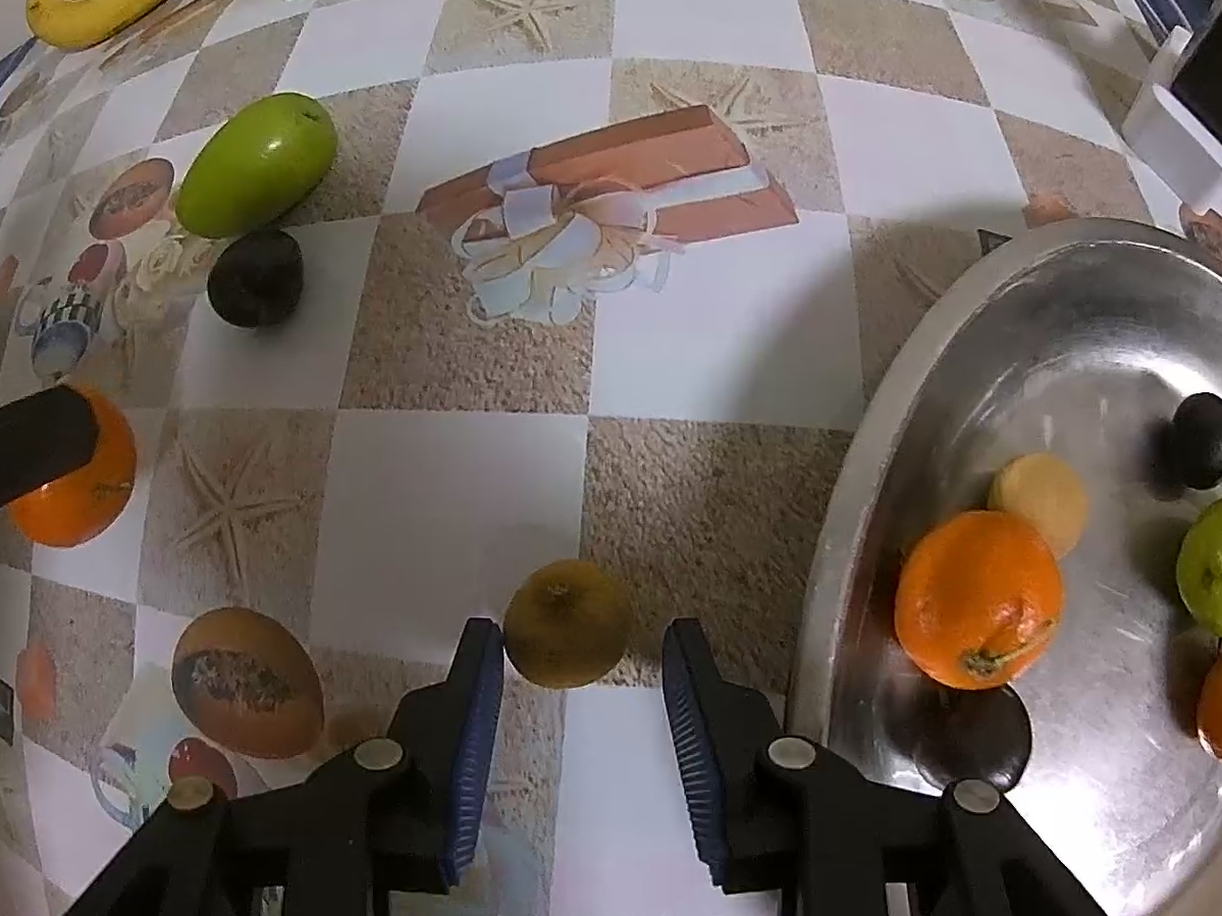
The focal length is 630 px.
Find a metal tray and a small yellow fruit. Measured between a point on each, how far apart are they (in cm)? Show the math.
Metal tray: pixel (1069, 344), depth ≈ 12.5 cm
Small yellow fruit: pixel (566, 625), depth ≈ 11.3 cm
Gap across the image ≈ 14.6 cm
Depth gap = 12.5 - 11.3 = 1.2 cm
Total distance = sqrt(gap across the image^2 + depth gap^2) = sqrt(14.6^2 + 1.2^2) = 14.6 cm
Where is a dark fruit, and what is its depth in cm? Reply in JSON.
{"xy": [254, 284], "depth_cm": 14.6}
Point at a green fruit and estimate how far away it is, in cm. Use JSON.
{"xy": [271, 151], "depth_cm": 14.6}
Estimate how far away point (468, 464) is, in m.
0.147
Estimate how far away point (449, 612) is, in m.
0.140
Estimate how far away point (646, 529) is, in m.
0.139
